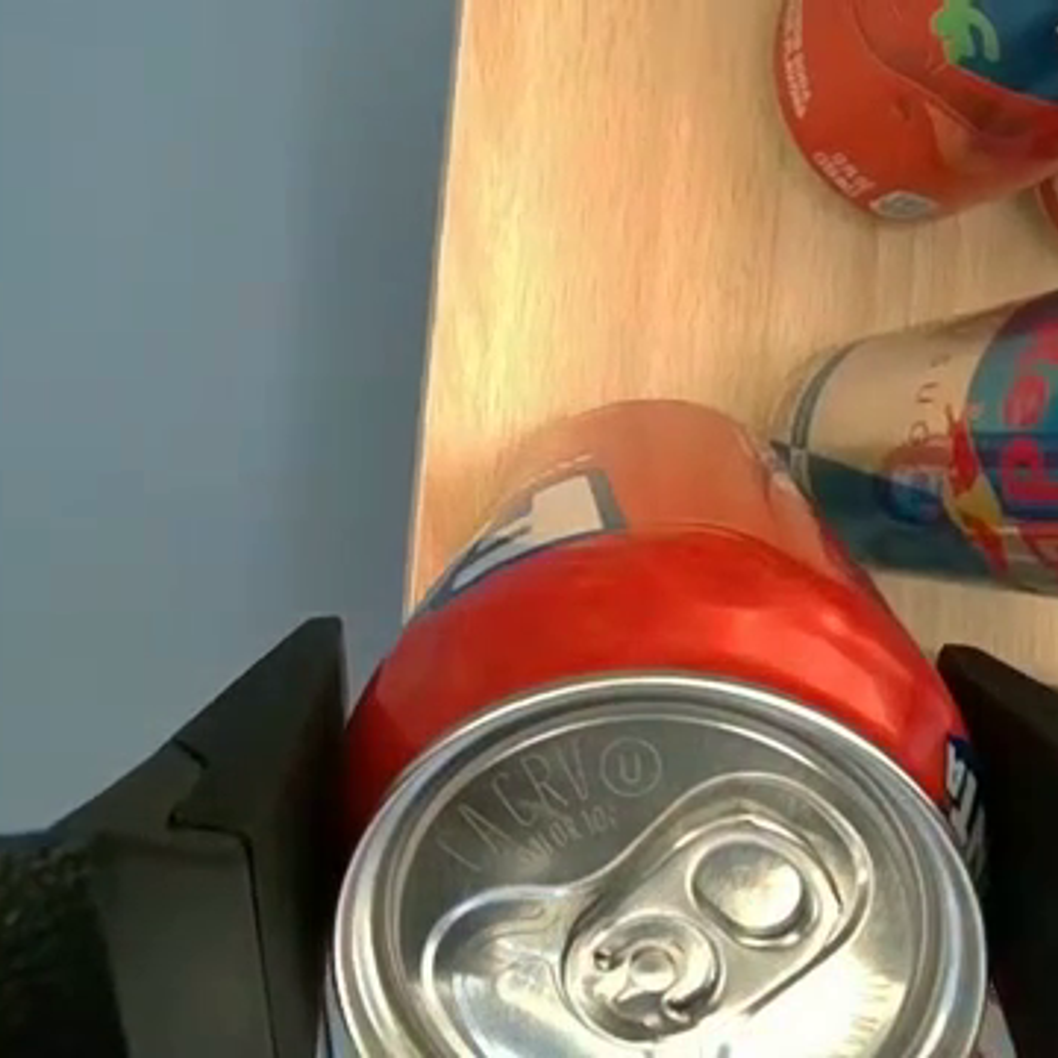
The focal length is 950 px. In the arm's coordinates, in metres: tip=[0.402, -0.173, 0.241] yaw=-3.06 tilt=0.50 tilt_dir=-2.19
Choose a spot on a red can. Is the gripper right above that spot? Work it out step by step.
Red can: pixel (662, 792)
Spot straight below the gripper: (385, 595)
Gap right in the image ≈ -0.021 m (measured parallel to the ground, though from here the point appears right of the landing spot)
Gap up in the image ≈ 0.002 m
Image right, in the arm's axes = (cos(yaw), sin(yaw)) = (cos(-3.06), sin(-3.06)) = (-0.997, -0.082)
Image up, in the arm's axes = (-sin(yaw), cos(yaw)) = (0.082, -0.997)
Move = gap right × image right + gap up × image up = -0.021 × (-0.997, -0.082) + 0.002 × (0.082, -0.997) = (0.021, 0.000) m
Target = tip + move = (0.402, -0.173) + (0.021, 0.000) = (0.423, -0.173) m
Distance to move = √(0.021² + 0.000²) = 0.021 m
Lined up (within 0.02 m)? 0.021 ≥ 0.02, so no
